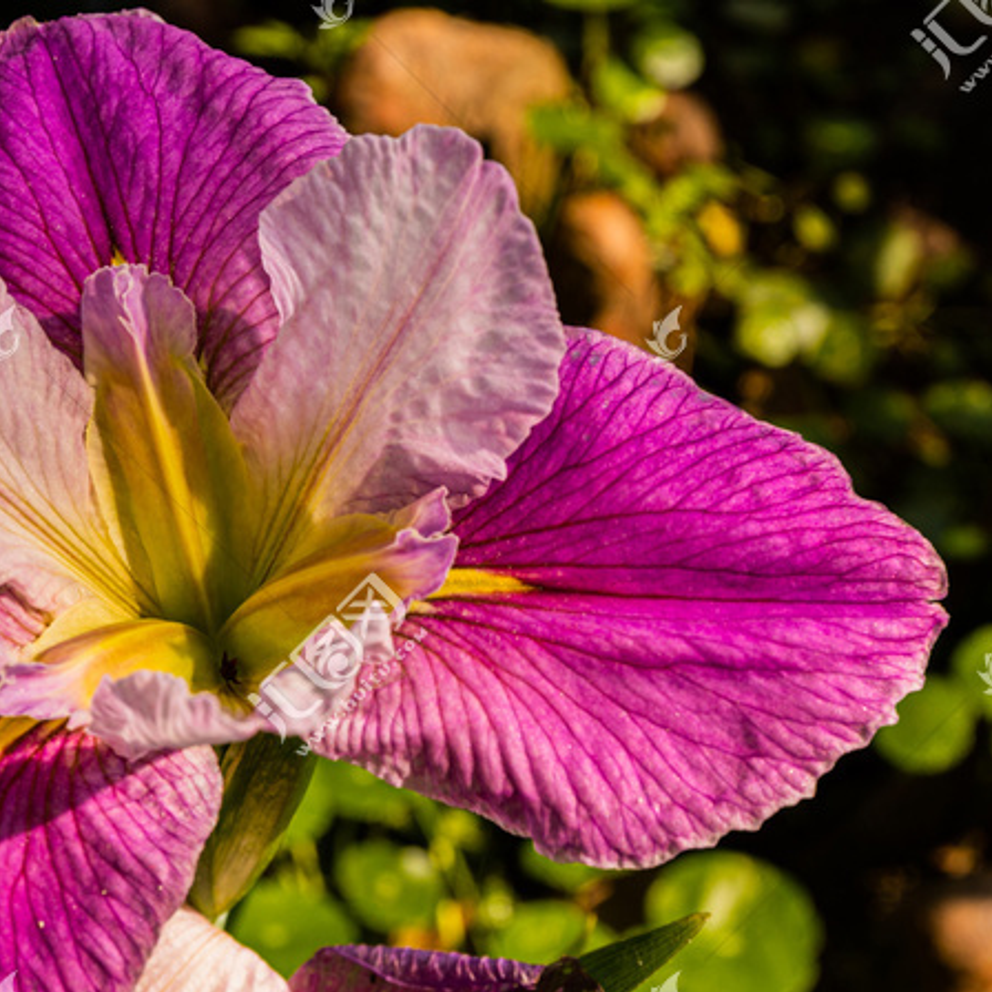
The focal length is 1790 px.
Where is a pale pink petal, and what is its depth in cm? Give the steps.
Position in the image: (397, 331)
Opposite edges: (353, 508), (450, 131)
Size in the image = √((450 - 353)² + (508 - 131)²) = 389 px
Physical size ≈ 3.5 cm
Depth = focal length · physical size / size in the image = 1790 · 3.5 / 389 = 16.1 cm
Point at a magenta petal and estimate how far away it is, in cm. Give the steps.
Position in the image: (654, 627)
Opposite edges: (370, 769), (880, 508)
Size in the image = √((880 - 370)² + (769 - 508)²) = 573 px
Physical size ≈ 5.1 cm
Depth = focal length · physical size / size in the image = 1790 · 5.1 / 573 = 15.9 cm
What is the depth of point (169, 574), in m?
0.178
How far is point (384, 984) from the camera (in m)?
0.169
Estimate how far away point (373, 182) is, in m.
0.155
